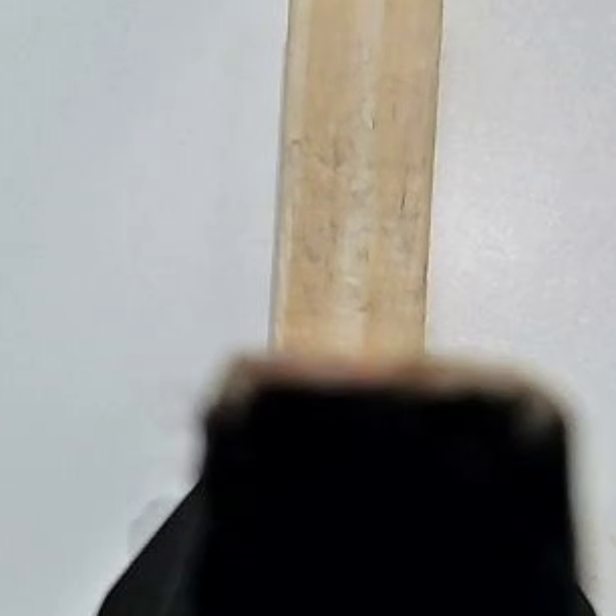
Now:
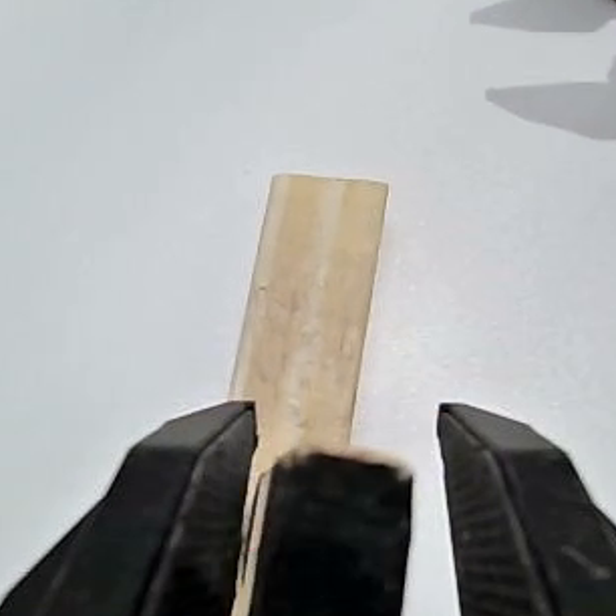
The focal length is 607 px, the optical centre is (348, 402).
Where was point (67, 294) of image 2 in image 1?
[182, 171]
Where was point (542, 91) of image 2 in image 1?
out of view
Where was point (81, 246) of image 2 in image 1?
[193, 100]
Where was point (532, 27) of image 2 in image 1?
out of view
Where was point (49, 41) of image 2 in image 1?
out of view
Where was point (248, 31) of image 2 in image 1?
out of view
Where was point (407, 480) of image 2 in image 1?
on the gripper
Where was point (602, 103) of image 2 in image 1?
out of view
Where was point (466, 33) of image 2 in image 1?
out of view
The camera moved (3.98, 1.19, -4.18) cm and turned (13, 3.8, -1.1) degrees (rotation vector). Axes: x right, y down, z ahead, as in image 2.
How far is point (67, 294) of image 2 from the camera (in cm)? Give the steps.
Match in image 1: (182, 171)
Lens distortion: small
With the camera's turn undone = (182, 171) rotated by (-13, -3.8, 1.1) degrees = (152, 312)
Parallax in x = 152 - 67 = 85 px
Pixels from centre = 152 - 348 = -196 px
Depth = (focal length * move right - pixels from centre * move ahead) / parallax = (607 * 3.98 - (-196) * (-4.18)) / 85 = (2415.86 - 819.28) / 85 = 1596.58 / 85 = 18.8 cm
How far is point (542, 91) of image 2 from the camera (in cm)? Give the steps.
Match in image 1: out of view, so can't triangulate
Estimated depth ≈ 22.1 cm
